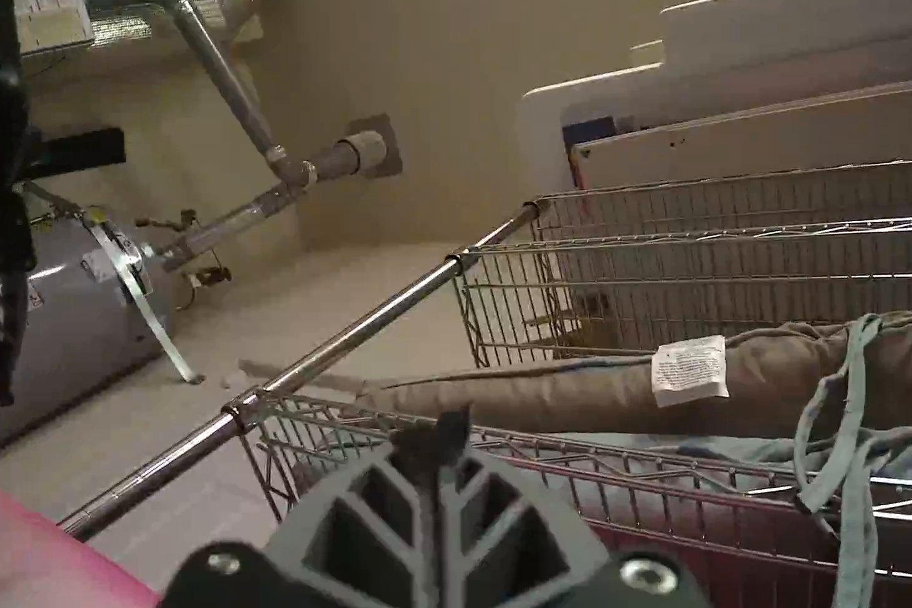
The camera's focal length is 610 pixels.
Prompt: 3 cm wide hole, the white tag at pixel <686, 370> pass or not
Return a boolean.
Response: false

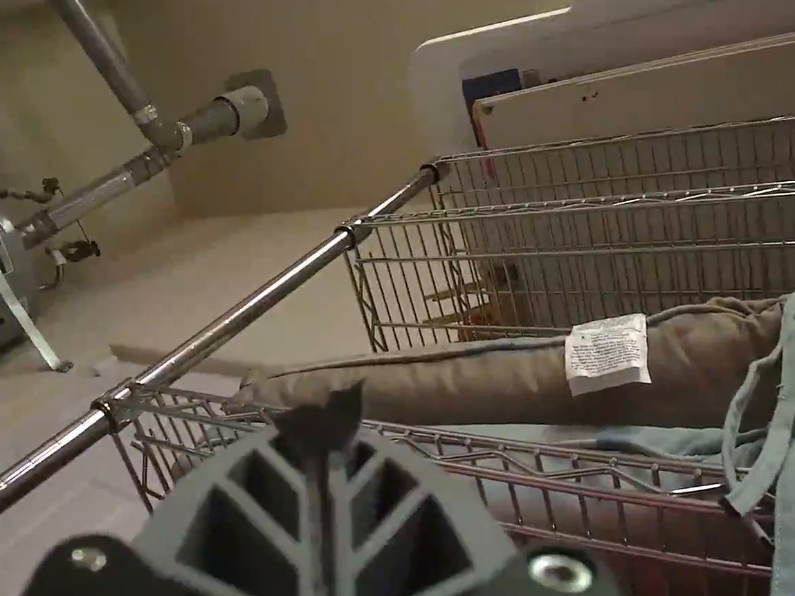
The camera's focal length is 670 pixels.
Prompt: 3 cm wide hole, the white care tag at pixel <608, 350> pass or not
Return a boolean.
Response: false

